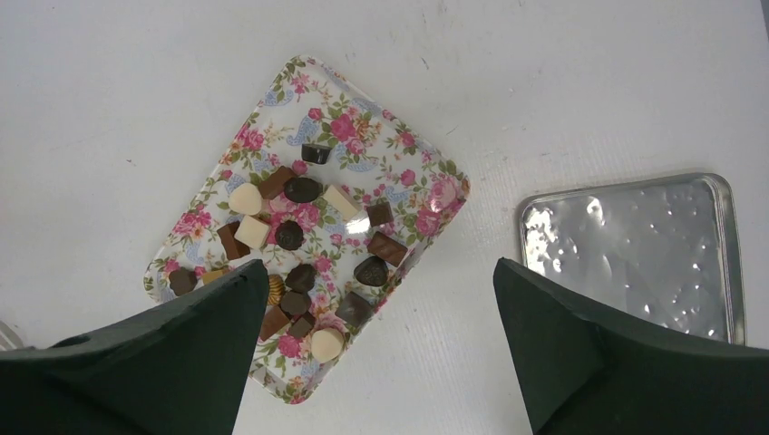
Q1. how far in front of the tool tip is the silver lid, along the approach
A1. ~5.3 inches.

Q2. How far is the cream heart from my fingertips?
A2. ~10.3 inches.

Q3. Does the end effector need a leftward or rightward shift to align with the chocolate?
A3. Left.

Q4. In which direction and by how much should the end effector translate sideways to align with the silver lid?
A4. Right by 9.4 inches.

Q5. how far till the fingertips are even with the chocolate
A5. ~5.9 inches.

